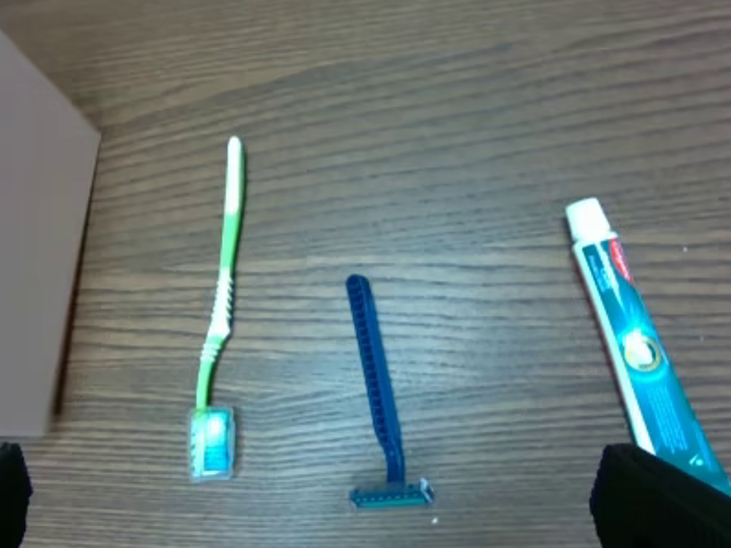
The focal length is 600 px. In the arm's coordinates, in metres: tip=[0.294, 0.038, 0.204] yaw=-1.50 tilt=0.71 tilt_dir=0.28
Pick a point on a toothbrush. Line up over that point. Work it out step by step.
Toothbrush: at (210, 420)
Going straight down, the gripper lands at: (374, 440)
Gap right in the image ≈ -0.083 m
Gap up in the image ≈ 0.009 m
Image right, in the arm's axes = (cos(yaw), sin(yaw)) = (cos(-1.50), sin(-1.50)) = (0.071, -0.997)
Image up, in the arm's axes = (-sin(yaw), cos(yaw)) = (0.997, 0.071)
Move = gap right × image right + gap up × image up = -0.083 × (0.071, -0.997) + 0.009 × (0.997, 0.071) = (0.003, 0.083) m
New position = tip + move = (0.294, 0.038) + (0.003, 0.083) = (0.297, 0.121) m
Distance to move = √(0.003² + 0.083²) = 0.083 m
Lined up to begin with (within 0.02 m)? 0.083 ≥ 0.02, so no
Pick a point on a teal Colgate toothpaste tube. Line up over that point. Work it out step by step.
Teal Colgate toothpaste tube: at (663, 422)
Going straight down, the gripper lands at: (374, 440)
Gap right in the image ≈ 0.129 m
Gap up in the image ≈ 0.010 m
Image right, in the arm's axes = (cos(yaw), sin(yaw)) = (cos(-1.50), sin(-1.50)) = (0.071, -0.997)
Image up, in the arm's axes = (-sin(yaw), cos(yaw)) = (0.997, 0.071)
Move = gap right × image right + gap up × image up = 0.129 × (0.071, -0.997) + 0.010 × (0.997, 0.071) = (0.019, -0.128) m
New position = tip + move = (0.294, 0.038) + (0.019, -0.128) = (0.313, -0.090) m
Distance to move = √(0.019² + (-0.128)²) = 0.129 m
Lined up to begin with (within 0.02 m)? 0.129 ≥ 0.02, so no
